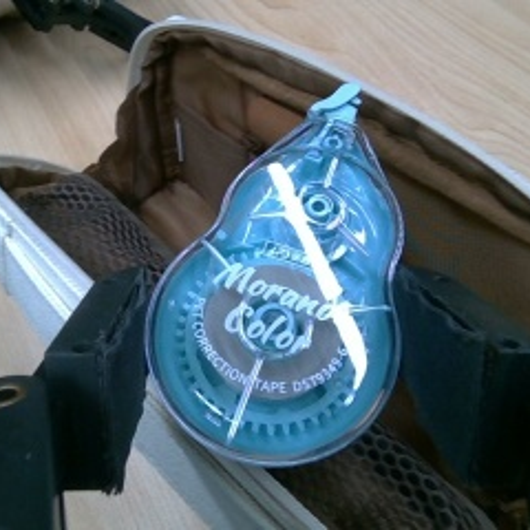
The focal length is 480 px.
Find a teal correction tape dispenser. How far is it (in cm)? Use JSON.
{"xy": [281, 321], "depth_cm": 7.9}
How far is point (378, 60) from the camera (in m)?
0.287
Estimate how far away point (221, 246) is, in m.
0.086
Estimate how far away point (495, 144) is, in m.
0.251
